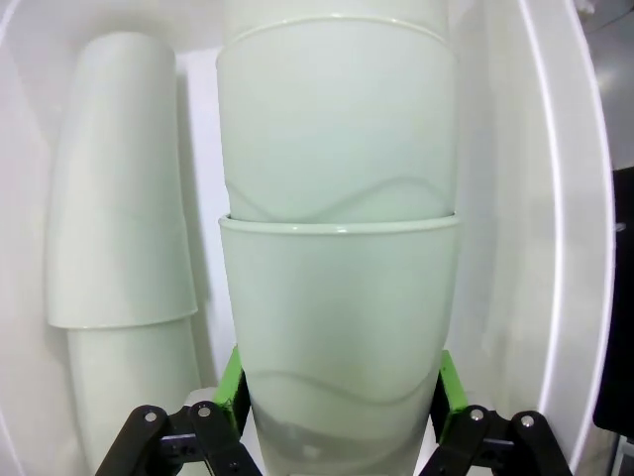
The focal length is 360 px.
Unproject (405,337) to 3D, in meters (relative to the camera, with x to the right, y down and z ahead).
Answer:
(0.023, 0.022, 0.087)

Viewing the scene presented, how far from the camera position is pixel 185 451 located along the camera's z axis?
87 millimetres

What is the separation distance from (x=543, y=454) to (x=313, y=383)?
6.6cm

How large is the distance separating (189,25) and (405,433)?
54.6 centimetres

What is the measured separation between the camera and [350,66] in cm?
6.9

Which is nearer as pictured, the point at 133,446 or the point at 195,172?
the point at 133,446

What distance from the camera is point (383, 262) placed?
0.08m

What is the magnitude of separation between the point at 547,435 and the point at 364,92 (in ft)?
0.33

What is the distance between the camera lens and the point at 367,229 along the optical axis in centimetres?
7.8

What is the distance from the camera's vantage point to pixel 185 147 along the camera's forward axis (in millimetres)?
411

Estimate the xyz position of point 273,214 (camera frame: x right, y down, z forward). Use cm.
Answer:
(-1.0, -0.8, 8.2)

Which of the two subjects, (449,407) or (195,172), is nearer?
(449,407)

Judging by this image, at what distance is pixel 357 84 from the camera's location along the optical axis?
7.1 cm

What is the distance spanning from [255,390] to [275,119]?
76 millimetres

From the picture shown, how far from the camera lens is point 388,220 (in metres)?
0.08

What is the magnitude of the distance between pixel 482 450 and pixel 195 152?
423 millimetres

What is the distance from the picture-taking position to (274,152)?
0.258 feet

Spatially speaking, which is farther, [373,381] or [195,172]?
[195,172]

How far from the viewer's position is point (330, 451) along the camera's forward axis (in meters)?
0.09

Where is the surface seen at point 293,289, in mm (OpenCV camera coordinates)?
(-6, 9, 82)
